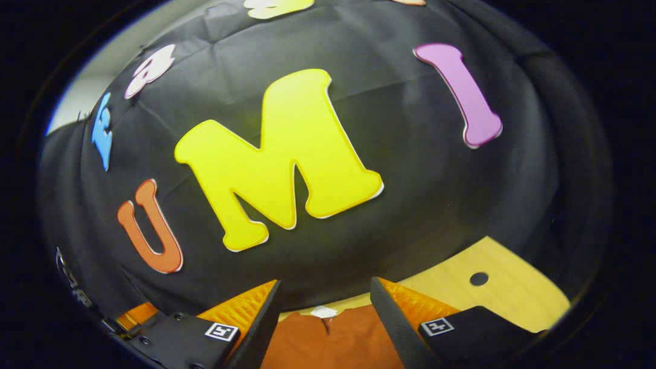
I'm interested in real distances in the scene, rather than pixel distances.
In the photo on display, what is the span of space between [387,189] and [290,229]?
0.692 ft

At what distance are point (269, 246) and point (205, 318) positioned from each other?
32.5 cm

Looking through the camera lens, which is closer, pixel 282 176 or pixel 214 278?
pixel 282 176

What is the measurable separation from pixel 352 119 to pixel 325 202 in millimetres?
183

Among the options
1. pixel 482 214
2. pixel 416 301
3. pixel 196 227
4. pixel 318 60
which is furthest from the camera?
pixel 482 214

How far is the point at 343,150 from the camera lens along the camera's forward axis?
0.348 metres

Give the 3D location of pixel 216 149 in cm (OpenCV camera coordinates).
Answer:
(-22.0, -8.1, 33.6)

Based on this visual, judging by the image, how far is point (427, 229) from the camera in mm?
413

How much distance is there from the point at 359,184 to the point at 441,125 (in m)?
0.240

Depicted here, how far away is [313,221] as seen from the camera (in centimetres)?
36.7

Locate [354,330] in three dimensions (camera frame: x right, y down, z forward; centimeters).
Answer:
(7.0, 42.1, 36.2)

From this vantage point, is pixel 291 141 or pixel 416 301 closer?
pixel 416 301

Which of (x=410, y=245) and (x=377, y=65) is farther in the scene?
(x=410, y=245)

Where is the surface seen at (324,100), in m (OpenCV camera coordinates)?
(-0.007, -0.176, 0.331)

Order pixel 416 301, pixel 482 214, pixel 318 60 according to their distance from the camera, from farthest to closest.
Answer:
pixel 482 214, pixel 318 60, pixel 416 301

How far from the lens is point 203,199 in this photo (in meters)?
0.358

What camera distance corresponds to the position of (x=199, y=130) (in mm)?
328

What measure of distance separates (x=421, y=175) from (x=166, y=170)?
1.906 ft

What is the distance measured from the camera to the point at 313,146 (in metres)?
0.344

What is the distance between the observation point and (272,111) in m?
0.329

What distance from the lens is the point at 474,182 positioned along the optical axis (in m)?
0.392

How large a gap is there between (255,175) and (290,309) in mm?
527

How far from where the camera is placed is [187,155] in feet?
1.100
